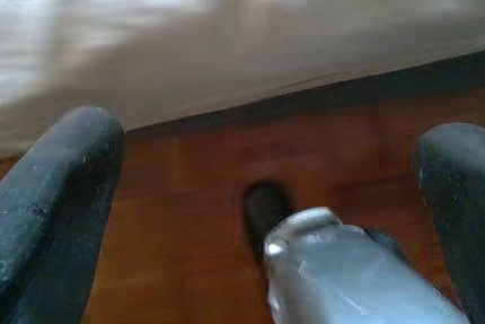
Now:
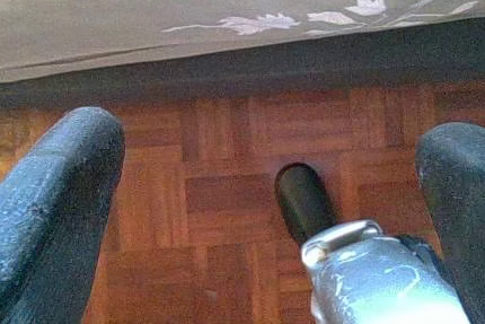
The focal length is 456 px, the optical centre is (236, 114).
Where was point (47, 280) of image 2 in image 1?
on the gripper
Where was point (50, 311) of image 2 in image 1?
on the gripper
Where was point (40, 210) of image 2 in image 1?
on the gripper
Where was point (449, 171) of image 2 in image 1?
on the gripper
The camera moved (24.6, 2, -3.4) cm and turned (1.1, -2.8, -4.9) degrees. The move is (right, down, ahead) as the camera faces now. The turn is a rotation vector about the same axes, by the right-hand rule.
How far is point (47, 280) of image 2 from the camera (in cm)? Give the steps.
In image 1: it moves with the camera, so can't triangulate
Depth ≈ 6.4 cm
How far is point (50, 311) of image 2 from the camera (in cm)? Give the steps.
In image 1: it moves with the camera, so can't triangulate
Depth ≈ 6.5 cm
